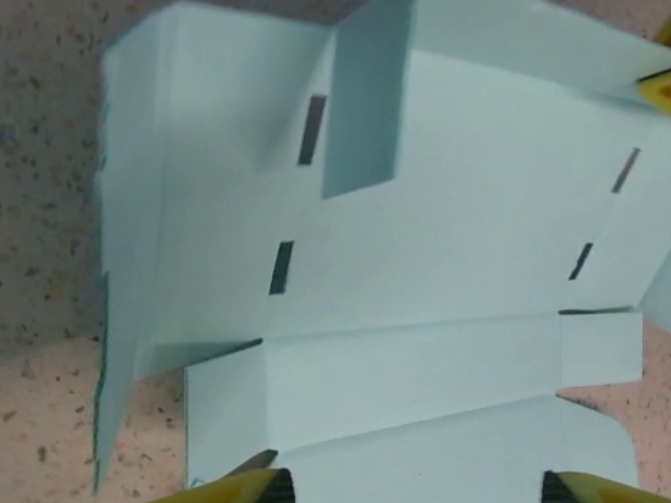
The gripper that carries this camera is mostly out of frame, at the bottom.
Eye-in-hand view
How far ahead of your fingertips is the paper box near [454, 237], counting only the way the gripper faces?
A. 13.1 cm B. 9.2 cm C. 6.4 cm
A.
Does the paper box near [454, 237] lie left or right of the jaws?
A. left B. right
B.
